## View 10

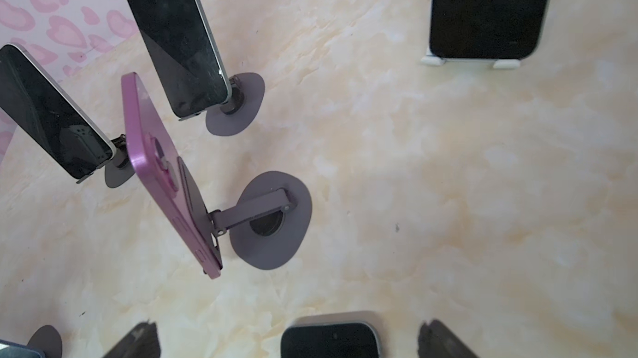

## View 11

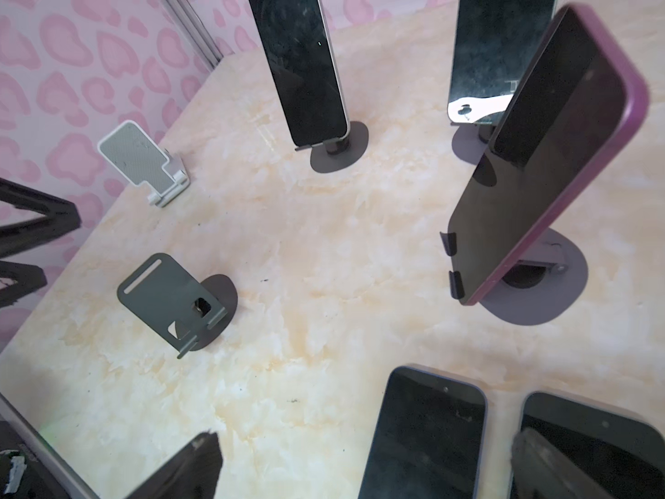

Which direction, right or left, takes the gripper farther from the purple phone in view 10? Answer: right
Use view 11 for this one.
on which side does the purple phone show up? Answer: right
